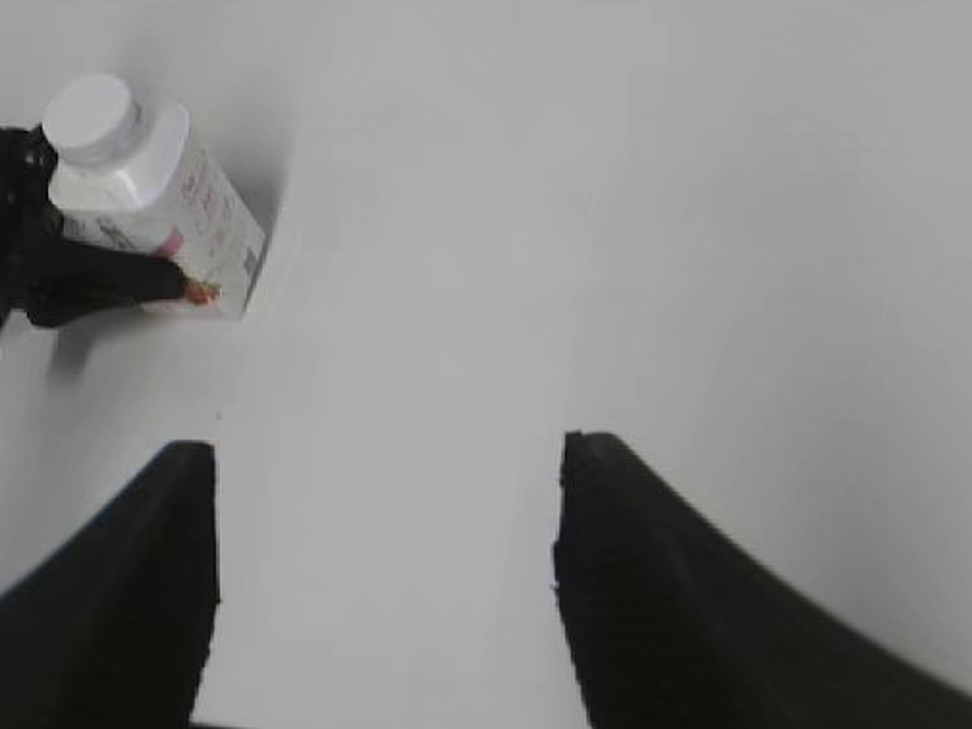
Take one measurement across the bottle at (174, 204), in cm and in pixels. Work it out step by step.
Physical size ~ 12.5 cm
Opposite edges: (44, 115), (257, 262)
Size in pixels = sqrt((257 - 44)**2 + (262 - 115)**2) = 259 px
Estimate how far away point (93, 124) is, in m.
0.387
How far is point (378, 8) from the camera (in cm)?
55.4
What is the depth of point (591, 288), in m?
0.430
